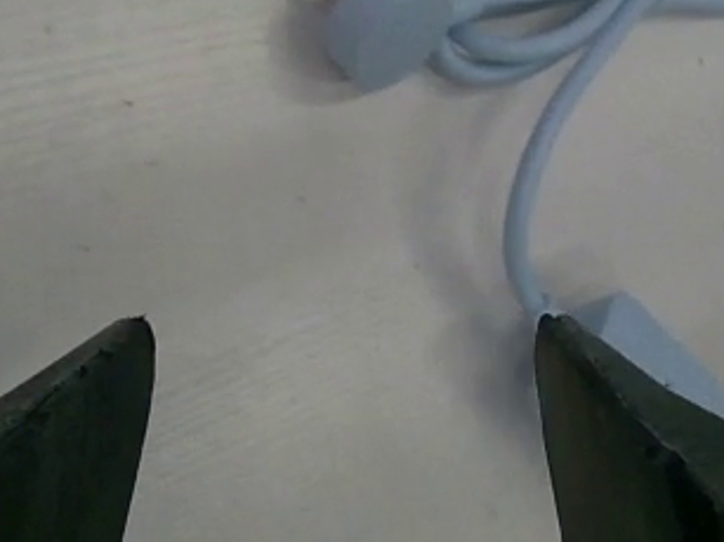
The distance from the camera to point [409, 17] comes out to 26 cm.
The camera sees point [199, 524] at a depth of 26 cm.
The camera is separated from point [390, 203] by 28 cm.
Point [338, 288] and point [199, 524] sit about 8 cm from each other.
Between point [277, 109] and point [409, 17], the distance is 5 cm.
